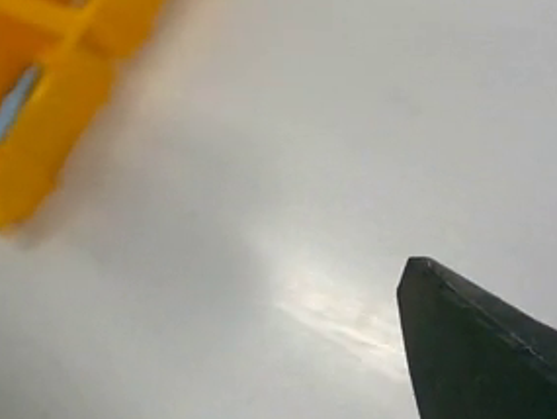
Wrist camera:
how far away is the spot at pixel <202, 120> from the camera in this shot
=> 0.632 meters
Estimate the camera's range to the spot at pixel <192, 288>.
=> 0.586 meters
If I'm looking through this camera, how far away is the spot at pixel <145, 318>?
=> 0.592 meters
